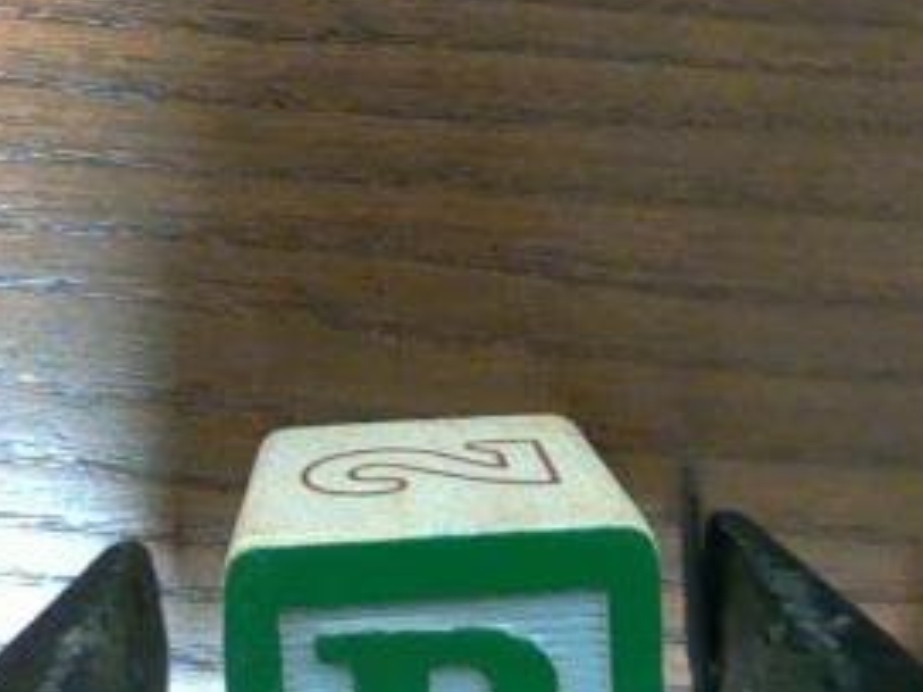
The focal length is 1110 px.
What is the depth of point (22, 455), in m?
0.105
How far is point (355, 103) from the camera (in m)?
0.103
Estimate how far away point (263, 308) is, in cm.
10.4
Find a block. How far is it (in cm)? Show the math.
Pixel: (441, 564)
Endpoints: (226, 632), (659, 632)
Apparent size = 659 - 226 = 433 px
Actual size ≈ 3.0 cm
Distance from the camera = focal length · actual size / apparent size = 1110 · 3.0 / 433 = 7.7 cm
